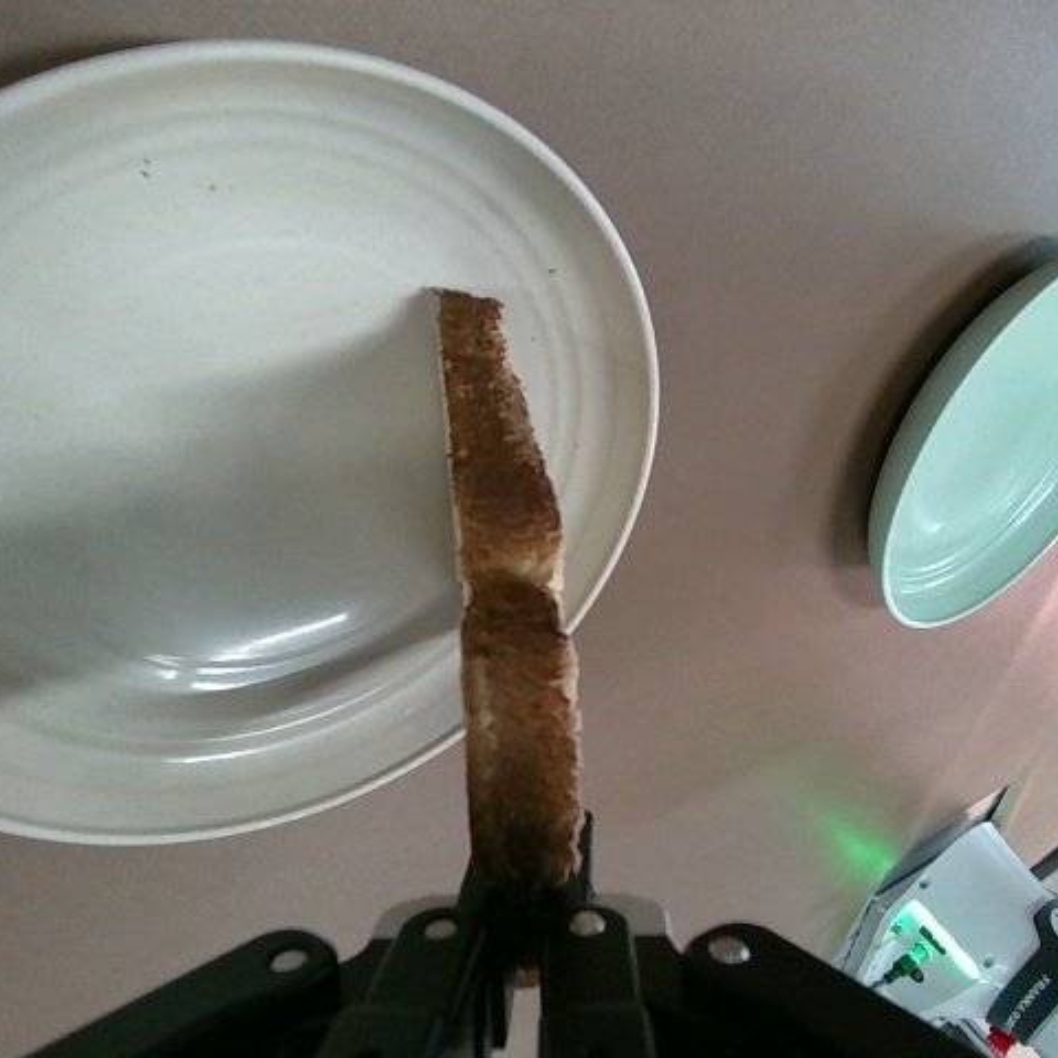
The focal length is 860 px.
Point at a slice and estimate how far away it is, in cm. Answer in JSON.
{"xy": [508, 642], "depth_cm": 12.0}
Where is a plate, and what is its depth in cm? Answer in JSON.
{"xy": [144, 486], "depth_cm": 18.8}
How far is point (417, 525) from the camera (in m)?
0.24
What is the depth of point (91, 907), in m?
0.26
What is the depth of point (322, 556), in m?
0.22
